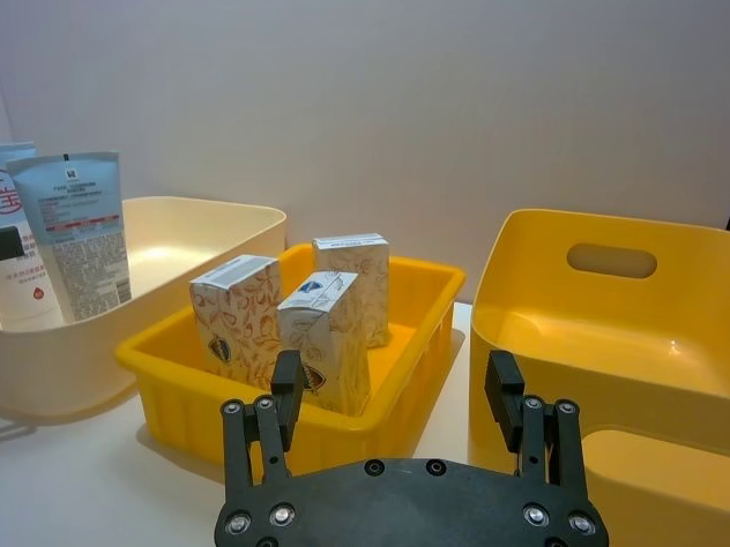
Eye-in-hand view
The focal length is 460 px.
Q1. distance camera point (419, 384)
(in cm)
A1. About 33.5 cm from the camera.

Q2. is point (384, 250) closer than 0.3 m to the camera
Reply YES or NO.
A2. NO

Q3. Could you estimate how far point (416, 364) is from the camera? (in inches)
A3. Approximately 11.2 in.

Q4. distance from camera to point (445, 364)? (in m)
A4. Point (445, 364) sits about 0.399 m away.

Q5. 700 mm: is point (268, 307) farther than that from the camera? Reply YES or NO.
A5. NO

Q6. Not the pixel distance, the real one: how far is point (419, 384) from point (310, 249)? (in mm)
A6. Estimated: 201 mm.

